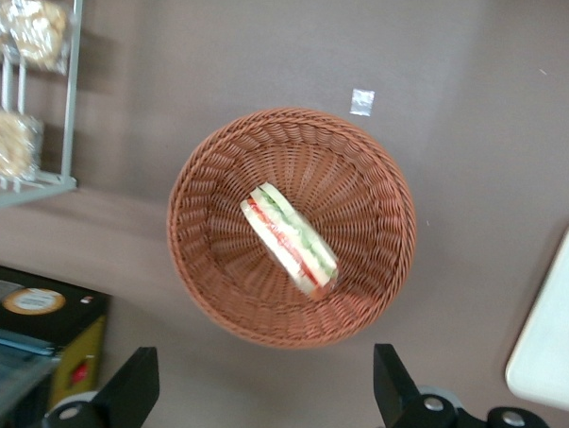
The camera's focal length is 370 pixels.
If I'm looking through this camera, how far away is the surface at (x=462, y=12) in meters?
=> about 0.425 m
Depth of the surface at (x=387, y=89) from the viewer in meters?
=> about 0.448 m
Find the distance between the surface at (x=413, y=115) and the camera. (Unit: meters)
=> about 0.452 m
